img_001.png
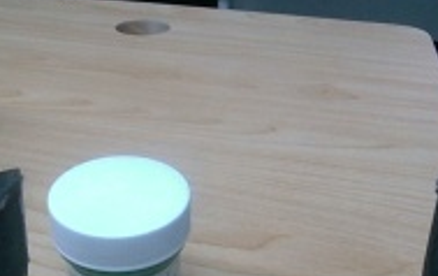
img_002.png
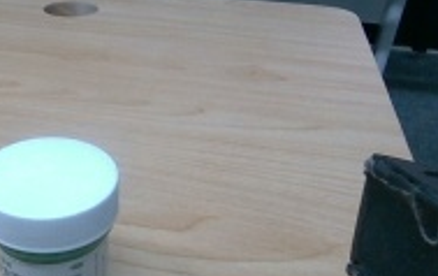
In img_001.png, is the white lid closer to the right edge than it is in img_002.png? Yes.
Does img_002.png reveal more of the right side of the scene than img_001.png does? Yes.
